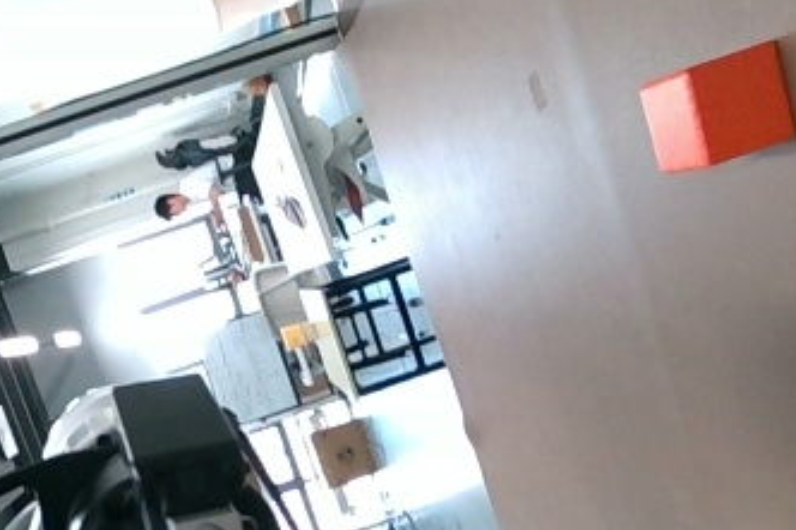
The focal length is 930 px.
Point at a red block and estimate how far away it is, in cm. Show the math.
Location: (718, 111)
Opposite edges: (705, 64), (735, 158)
Apparent size = sqrt((735 - 705)**2 + (158 - 64)**2) = 99 px
Real size ~ 4.9 cm
Depth = focal length * real size / apparent size = 930 * 4.9 / 99 = 46.0 cm
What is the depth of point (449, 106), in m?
1.019
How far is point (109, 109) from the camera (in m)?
1.387
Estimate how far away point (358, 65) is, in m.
1.395
